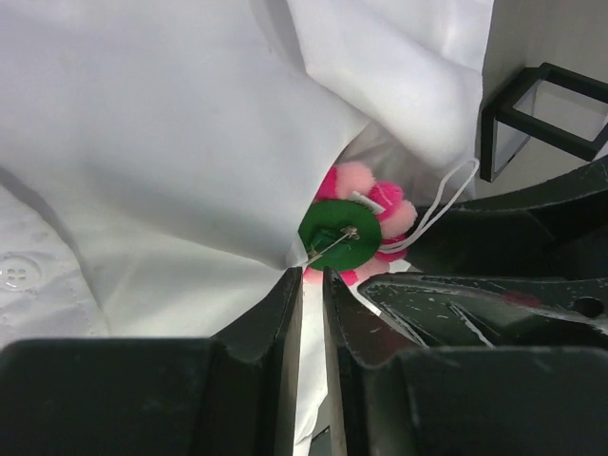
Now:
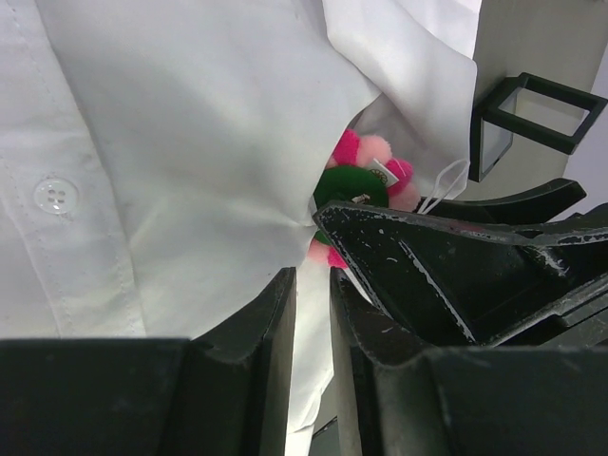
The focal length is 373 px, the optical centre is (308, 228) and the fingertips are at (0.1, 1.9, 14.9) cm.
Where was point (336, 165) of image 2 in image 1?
[321, 201]
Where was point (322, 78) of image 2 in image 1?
[300, 118]
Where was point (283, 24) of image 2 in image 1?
[255, 63]
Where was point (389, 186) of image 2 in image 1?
[376, 214]
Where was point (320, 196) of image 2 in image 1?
[305, 234]
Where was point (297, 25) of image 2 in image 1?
[271, 60]
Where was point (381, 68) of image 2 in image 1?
[368, 98]
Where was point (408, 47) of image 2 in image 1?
[400, 71]
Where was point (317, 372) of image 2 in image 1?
[313, 391]
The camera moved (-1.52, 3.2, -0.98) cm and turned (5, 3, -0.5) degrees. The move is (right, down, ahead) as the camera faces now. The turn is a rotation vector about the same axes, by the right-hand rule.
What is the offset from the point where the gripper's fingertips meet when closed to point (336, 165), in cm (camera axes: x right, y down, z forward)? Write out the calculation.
In image 1: (321, 201)
Lens distortion: small
Without the rotation = (321, 201) rotated by (-5, -3, 0.5) degrees = (302, 234)
Disparity in y = 234 - 165 = 69 px
Pixels from centre = 234 - 228 = 6 px
Depth = (focal length * move down - pixels from centre * move ahead) / disparity = (373 * 3.2 - 6 * (-0.98)) / 69 = (1193.6 - (-5.88)) / 69 = 1199.48 / 69 = 17.4 cm
Right of the camera = (x - centre x) * depth / focal length = (336 - 308) * 17.4 / 373 = 1.3 cm
Down from the camera = (y - centre y) * depth / focal length = (165 - 228) * 17.4 / 373 = -2.9 cm
From the fingertips = (right, down, depth) - fingertips = (1.3, -2.9, 17.4) - (0.1, 1.9, 14.9) = (1.2, -4.8, 2.5) cm
Between the fingers? no
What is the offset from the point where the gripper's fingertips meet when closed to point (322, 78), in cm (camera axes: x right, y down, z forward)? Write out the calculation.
In image 1: (300, 118)
Lens distortion: small
Without the rotation = (300, 118) rotated by (-5, -3, 0.5) degrees = (282, 152)
Disparity in y = 152 - 78 = 74 px
Pixels from centre = 152 - 228 = -76 px
Depth = (focal length * move down - pixels from centre * move ahead) / disparity = (373 * 3.2 - (-76) * (-0.98)) / 74 = (1193.6 - 74.48) / 74 = 1119.12 / 74 = 15.1 cm
Right of the camera = (x - centre x) * depth / focal length = (322 - 308) * 15.1 / 373 = 0.6 cm
Down from the camera = (y - centre y) * depth / focal length = (78 - 228) * 15.1 / 373 = -6.1 cm
From the fingertips = (right, down, depth) - fingertips = (0.6, -6.1, 15.1) - (0.1, 1.9, 14.9) = (0.5, -8.0, 0.2) cm
Between the fingers? no
